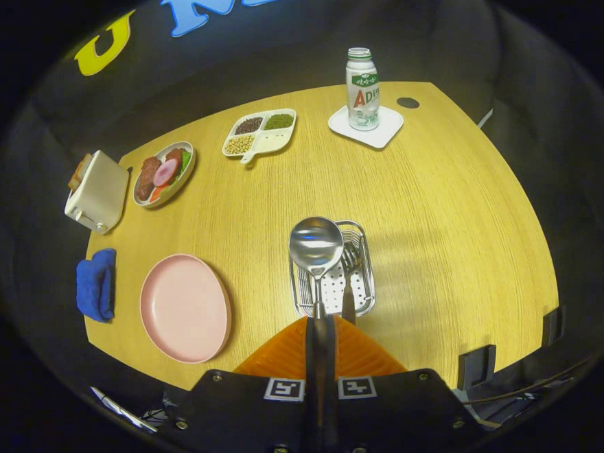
the plate at (186, 307) z-depth (m)	0.313
camera-nearest of the spoon at (316, 244) and the square white coaster at (379, 136)	spoon
range the square white coaster at (379, 136) to the spoon at (316, 244) (m)	0.340
the plastic bottle at (362, 88) camera distance (m)	0.303
depth reading for the spot at (454, 265) (m)	0.257
